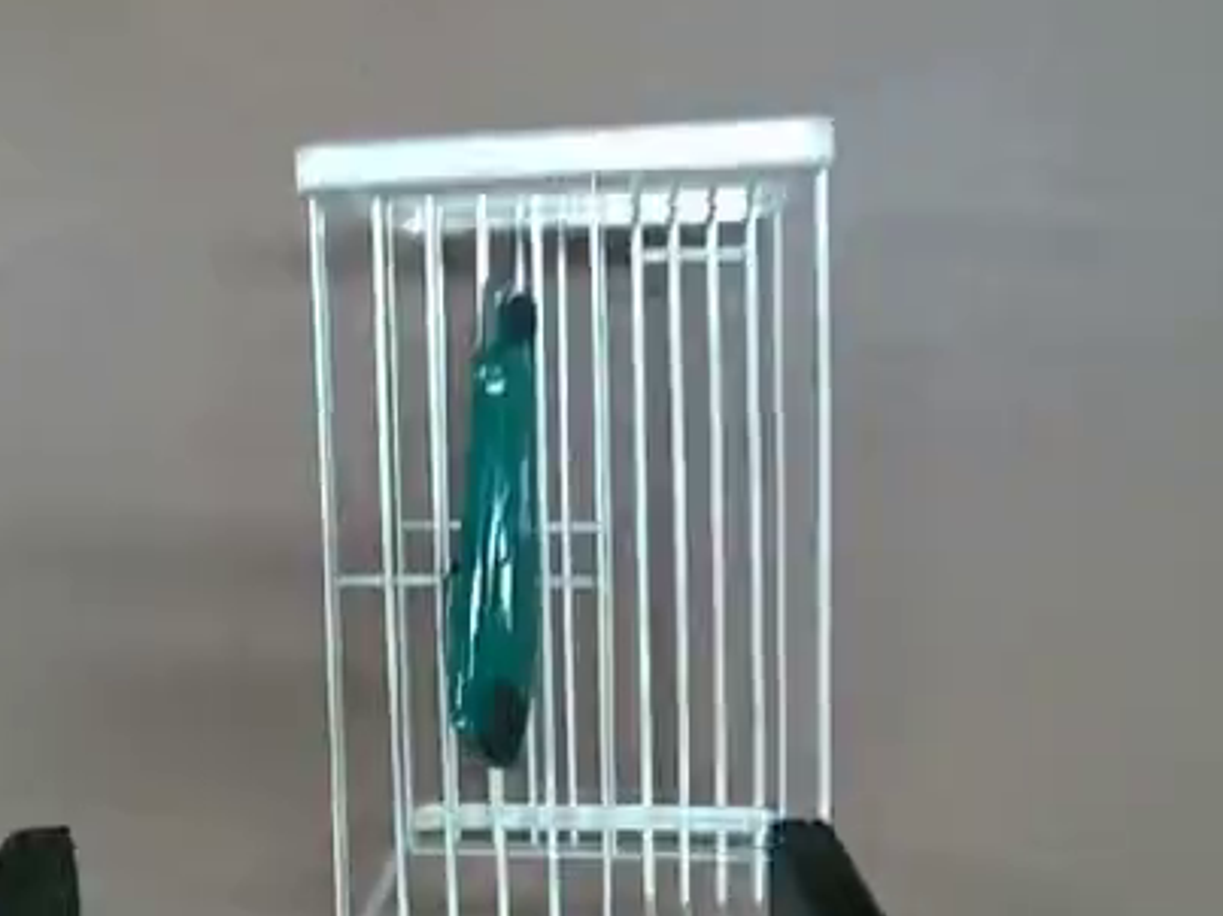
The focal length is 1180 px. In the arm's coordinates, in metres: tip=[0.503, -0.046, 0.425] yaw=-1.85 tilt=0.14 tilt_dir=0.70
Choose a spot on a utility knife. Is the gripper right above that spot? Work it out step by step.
Utility knife: at (499, 532)
Going straight down, the gripper lands at: (584, 498)
Offset right in the picture: about -0.025 m
Offset up in the picture: about 0.001 m
Picture right, in the arm's axes = (cos(yaw), sin(yaw)) = (cos(-1.85), sin(-1.85)) = (-0.276, -0.961)
Picture up, in the arm's axes = (-sin(yaw), cos(yaw)) = (0.961, -0.276)
Move = offset right * picture right + offset up * picture up = -0.025 * (-0.276, -0.961) + 0.001 * (0.961, -0.276) = (0.008, 0.024) m
New position = tip + move = (0.503, -0.046) + (0.008, 0.024) = (0.511, -0.022) m
Distance to move = sqrt(0.008^2 + 0.024^2) = 0.025 m
Lined up (within 0.02 m)? 0.025 >= 0.02, so no
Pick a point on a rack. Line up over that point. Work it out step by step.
Rack: at (796, 471)
Going straight down, the gripper lands at: (584, 498)
Offset right in the picture: about 0.099 m
Offset up in the picture: about 0.013 m
Picture right, in the arm's axes = (cos(yaw), sin(yaw)) = (cos(-1.85), sin(-1.85)) = (-0.276, -0.961)
Picture up, in the arm's axes = (-sin(yaw), cos(yaw)) = (0.961, -0.276)
Move = offset right * picture right + offset up * picture up = 0.099 * (-0.276, -0.961) + 0.013 * (0.961, -0.276) = (-0.015, -0.099) m
New position = tip + move = (0.503, -0.046) + (-0.015, -0.099) = (0.488, -0.145) m
Distance to move = sqrt((-0.015)^2 + (-0.099)^2) = 0.100 m
Lined up before moving (within 0.02 m)? 0.100 >= 0.02, so no
